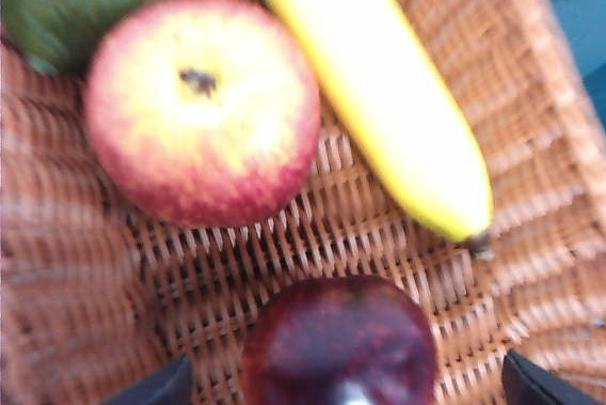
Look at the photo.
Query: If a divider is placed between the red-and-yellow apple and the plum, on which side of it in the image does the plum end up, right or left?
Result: Right
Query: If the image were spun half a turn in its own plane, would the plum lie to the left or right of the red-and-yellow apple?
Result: Left
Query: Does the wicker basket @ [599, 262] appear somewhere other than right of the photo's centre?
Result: No
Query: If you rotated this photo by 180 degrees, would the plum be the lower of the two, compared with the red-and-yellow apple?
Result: No
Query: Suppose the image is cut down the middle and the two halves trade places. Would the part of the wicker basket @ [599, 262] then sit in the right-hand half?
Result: No
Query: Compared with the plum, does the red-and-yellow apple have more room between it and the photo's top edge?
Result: No
